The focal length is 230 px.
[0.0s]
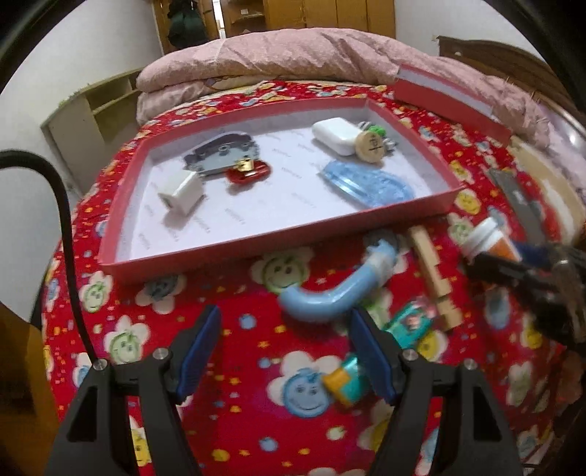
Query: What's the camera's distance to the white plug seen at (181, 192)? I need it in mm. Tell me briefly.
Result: 153 millimetres, roughly.
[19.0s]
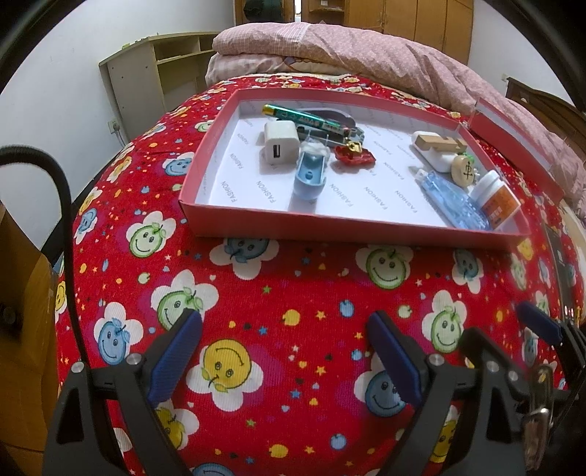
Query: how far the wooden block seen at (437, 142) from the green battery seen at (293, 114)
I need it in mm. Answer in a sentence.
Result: They're about 132 millimetres apart.
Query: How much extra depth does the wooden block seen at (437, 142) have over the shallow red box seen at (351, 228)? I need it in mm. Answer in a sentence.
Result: Depth difference is 35 millimetres.
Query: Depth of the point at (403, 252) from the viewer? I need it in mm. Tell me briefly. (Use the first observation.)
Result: 142 millimetres.
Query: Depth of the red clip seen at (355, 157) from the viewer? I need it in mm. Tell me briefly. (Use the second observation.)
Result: Close to 162 millimetres.
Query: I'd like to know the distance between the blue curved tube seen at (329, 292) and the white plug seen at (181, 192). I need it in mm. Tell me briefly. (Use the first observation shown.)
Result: Roughly 126 millimetres in a straight line.
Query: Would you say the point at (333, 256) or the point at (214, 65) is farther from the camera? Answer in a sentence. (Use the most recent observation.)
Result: I'd go with the point at (214, 65).
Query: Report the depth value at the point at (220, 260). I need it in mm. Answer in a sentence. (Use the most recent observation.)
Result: The depth is 129 millimetres.
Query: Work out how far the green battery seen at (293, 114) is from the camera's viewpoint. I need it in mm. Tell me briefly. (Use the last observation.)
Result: 165 millimetres from the camera.
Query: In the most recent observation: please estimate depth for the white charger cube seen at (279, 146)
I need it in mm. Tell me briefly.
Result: 153 millimetres.
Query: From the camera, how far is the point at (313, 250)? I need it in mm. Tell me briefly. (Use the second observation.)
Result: 131 millimetres.
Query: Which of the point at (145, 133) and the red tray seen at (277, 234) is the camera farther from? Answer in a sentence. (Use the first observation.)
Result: The point at (145, 133) lies farther out.
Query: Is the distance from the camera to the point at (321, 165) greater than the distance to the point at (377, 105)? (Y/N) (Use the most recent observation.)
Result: N
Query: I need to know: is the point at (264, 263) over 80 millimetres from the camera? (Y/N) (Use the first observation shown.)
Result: Y
